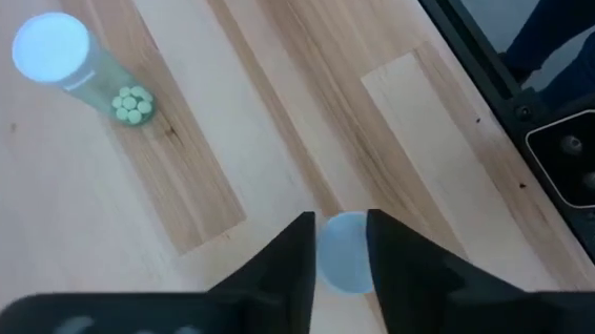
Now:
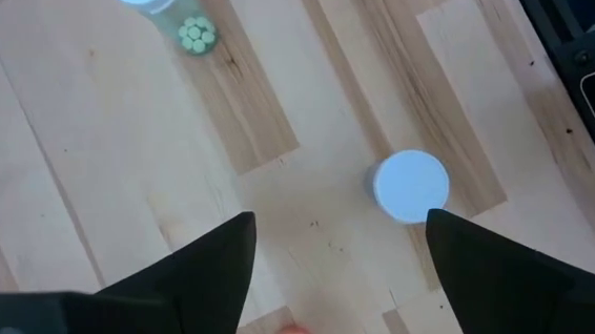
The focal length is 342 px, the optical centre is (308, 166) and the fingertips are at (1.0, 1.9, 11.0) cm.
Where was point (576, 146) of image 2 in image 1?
[531, 201]
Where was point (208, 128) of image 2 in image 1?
[145, 204]
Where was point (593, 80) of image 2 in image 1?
[538, 135]
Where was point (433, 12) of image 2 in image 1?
[377, 73]
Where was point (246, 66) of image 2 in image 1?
[187, 135]
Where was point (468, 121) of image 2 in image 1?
[422, 181]
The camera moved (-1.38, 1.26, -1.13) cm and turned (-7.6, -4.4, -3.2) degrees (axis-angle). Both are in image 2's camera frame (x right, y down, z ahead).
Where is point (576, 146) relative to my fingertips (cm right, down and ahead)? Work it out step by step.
Match in image 1: (531, 201)
Lens distortion: small
Corrected for the turn = (531, 201) rotated by (7.6, 4.4, 3.2) degrees = (567, 170)
Parallax in y = 170 - 146 = 24 px
Pixels from centre = 170 - 166 = 4 px
Depth = (focal length · move down - pixels from centre · move ahead) / parallax = (342 · 1.26 - 4 · (-1.13)) / 24 = (430.92 - (-4.52)) / 24 = 435.44 / 24 = 18.1 cm
Right of the camera ≈ 14.4 cm
Down from the camera ≈ -1.1 cm
Offset = (right, down, depth) - fingertips = (14.4, -1.1, 18.1) - (1.0, 1.9, 11.0) = (13.4, -3.0, 7.1) cm
If I closed now, would that point be between the fingertips? no
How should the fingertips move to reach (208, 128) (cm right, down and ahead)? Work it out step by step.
Match in image 1: (145, 204)
Lens distortion: small
Corrected for the turn = (145, 204) rotated by (7.6, 4.4, 3.2) degrees = (176, 150)
Parallax in x = 176 - 208 = -32 px
Pixels from centre = 176 - 308 = -132 px
Depth = (focal length · move right - pixels from centre · move ahead) / parallax = (342 · (-1.38) - (-132) · (-1.13)) / (-32) = (-471.96 - 149.16) / (-32) = -621.12 / (-32) = 19.4 cm
Right of the camera = (x - centre x) · depth / focal length = (208 - 308) · 19.4 / 342 = -5.7 cm
Down from the camera = (y - centre y) · depth / focal length = (128 - 166) · 19.4 / 342 = -2.2 cm
Offset = (right, down, depth) - fingertips = (-5.7, -2.2, 19.4) - (1.0, 1.9, 11.0) = (-6.7, -4.1, 8.4) cm
If I closed now, would that point be between the fingertips? no
